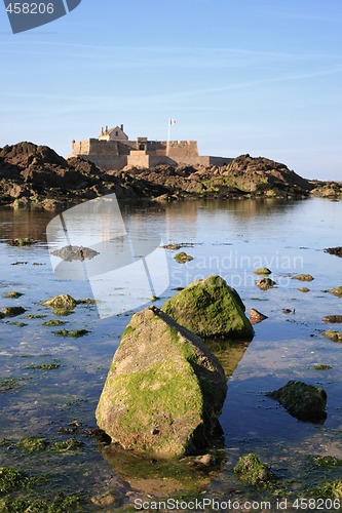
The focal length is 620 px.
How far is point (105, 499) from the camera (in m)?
6.799
